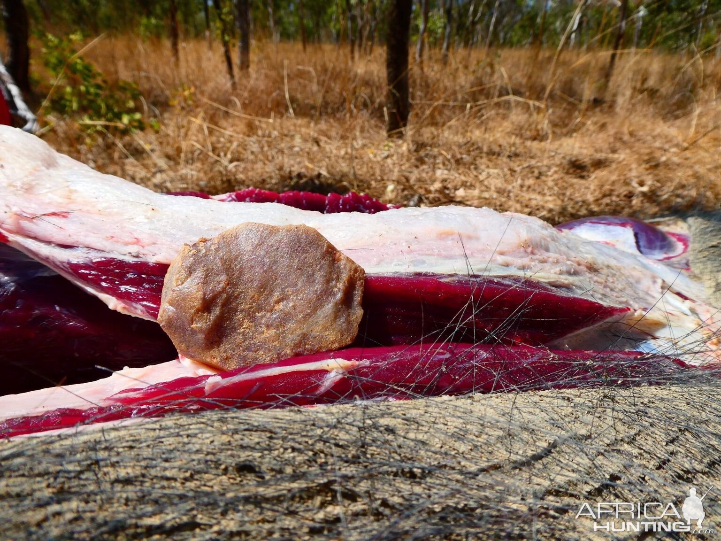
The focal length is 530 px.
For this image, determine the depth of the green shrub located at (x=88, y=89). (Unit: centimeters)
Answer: 280.0 centimeters
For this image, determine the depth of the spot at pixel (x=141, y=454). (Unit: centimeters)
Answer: 78.8 centimeters
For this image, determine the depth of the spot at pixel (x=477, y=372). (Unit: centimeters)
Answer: 105.6 centimeters
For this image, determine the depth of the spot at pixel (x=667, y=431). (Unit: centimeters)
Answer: 92.6 centimeters
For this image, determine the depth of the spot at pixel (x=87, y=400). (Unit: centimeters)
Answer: 103.7 centimeters
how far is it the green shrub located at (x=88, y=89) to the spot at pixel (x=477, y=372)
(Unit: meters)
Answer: 2.674 meters
